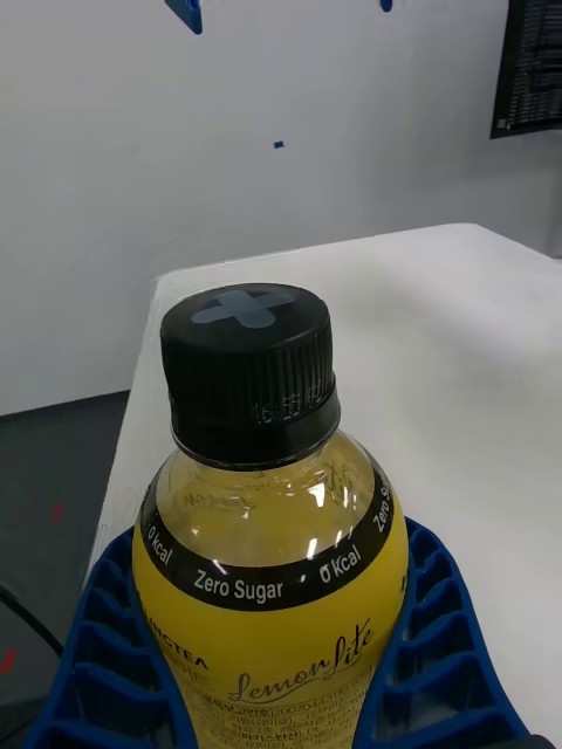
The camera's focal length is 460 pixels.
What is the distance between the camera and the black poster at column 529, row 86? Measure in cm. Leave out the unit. 124.6
